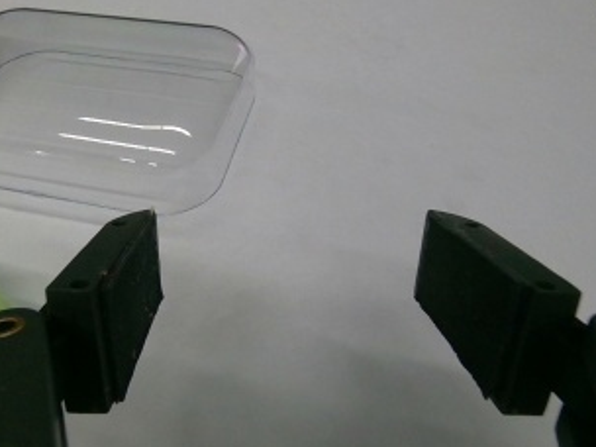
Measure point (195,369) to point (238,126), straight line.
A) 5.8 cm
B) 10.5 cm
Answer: B)
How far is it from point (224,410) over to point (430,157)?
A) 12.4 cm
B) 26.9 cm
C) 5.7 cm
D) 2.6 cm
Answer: A)
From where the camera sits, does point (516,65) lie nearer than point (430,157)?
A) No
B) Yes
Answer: A)
